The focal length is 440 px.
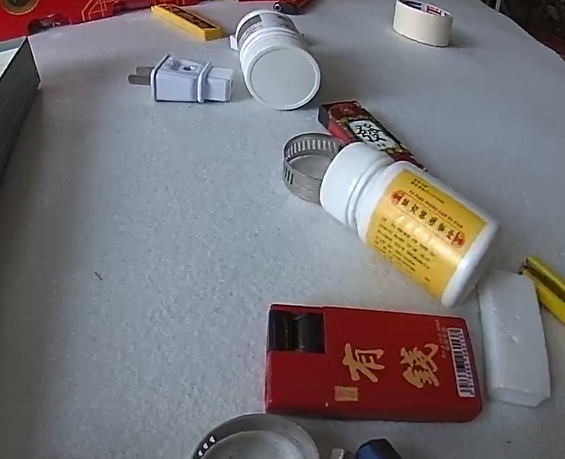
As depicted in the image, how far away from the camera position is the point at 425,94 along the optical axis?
0.914 ft

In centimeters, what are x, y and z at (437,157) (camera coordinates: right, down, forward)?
(8.3, -4.0, 22.4)

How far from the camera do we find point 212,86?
228mm

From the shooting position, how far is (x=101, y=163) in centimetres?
19.1

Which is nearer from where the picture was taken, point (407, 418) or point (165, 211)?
point (407, 418)

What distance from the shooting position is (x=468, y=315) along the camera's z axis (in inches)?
6.06

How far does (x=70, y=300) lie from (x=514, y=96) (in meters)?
0.35

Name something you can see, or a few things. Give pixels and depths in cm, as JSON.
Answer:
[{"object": "masking tape roll", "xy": [424, 21], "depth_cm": 34.4}, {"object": "plug adapter", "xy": [182, 80], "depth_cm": 22.2}, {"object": "yellow bar", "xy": [187, 21], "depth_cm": 31.6}, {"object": "small red box", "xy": [366, 127], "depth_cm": 21.4}, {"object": "white block", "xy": [514, 344], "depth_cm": 14.0}, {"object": "yellow label", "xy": [408, 220], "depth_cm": 14.1}]

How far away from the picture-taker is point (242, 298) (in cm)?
14.6

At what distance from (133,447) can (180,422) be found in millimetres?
15

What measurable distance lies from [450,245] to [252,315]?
68 mm

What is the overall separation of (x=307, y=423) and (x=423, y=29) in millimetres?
349

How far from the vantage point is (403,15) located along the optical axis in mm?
352

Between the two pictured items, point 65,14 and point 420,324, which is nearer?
point 420,324

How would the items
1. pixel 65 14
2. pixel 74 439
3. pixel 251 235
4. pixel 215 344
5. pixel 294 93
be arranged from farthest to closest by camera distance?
pixel 65 14 → pixel 294 93 → pixel 251 235 → pixel 215 344 → pixel 74 439

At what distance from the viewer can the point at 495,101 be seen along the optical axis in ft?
0.97

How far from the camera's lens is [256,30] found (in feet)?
0.75

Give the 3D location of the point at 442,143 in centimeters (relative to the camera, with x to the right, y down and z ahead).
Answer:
(9.1, -5.0, 23.5)
